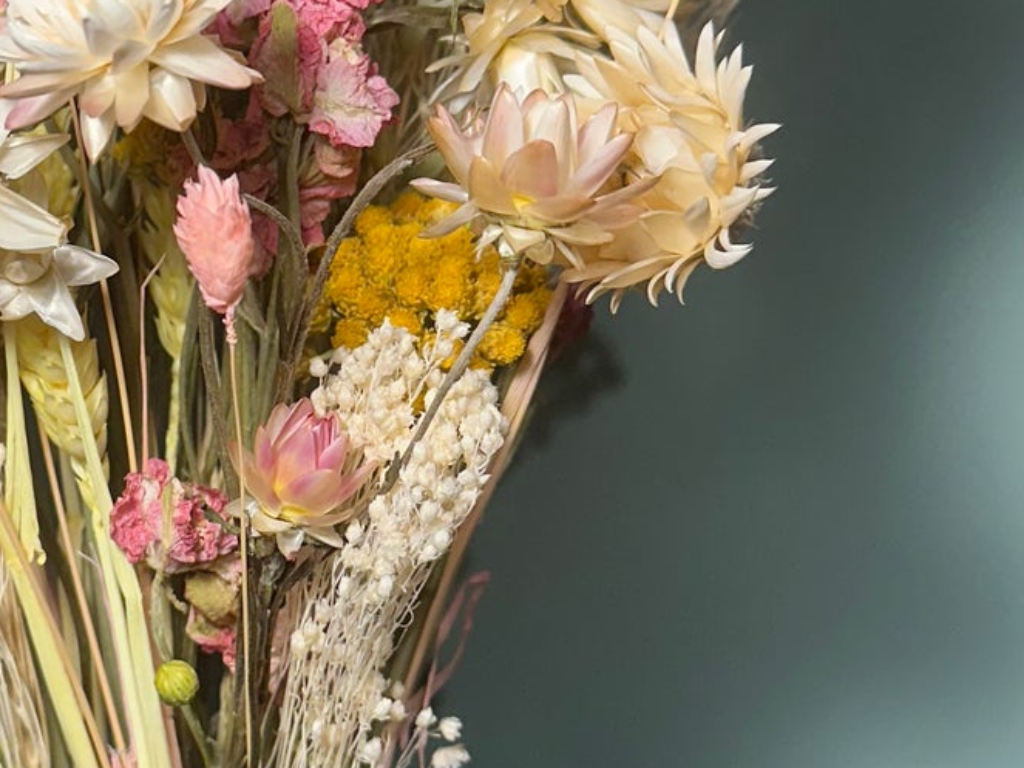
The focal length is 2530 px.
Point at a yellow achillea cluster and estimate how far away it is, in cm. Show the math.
Location: (420, 282)
Edge pixels: (331, 261), (545, 308)
Span in pixels = √((545 - 331)² + (308 - 261)²) = 219 px
Actual span ≈ 4.5 cm
Distance from the camera = focal length · actual span / span in pixels = 2530 · 4.5 / 219 = 52.0 cm
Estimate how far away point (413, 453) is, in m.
0.509
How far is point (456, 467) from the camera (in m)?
0.527
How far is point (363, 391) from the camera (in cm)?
50.8
